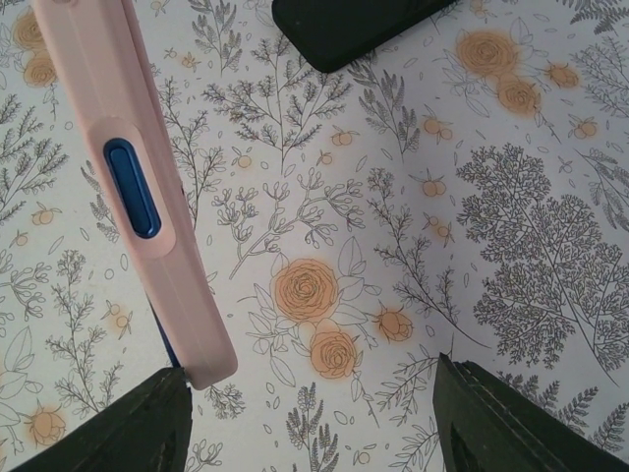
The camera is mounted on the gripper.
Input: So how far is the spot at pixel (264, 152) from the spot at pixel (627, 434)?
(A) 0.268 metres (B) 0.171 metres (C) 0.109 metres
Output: (A) 0.268 metres
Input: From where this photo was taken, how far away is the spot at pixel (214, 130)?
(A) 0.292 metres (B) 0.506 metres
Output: (A) 0.292 metres
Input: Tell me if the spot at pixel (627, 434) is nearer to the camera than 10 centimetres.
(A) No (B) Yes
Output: (A) No
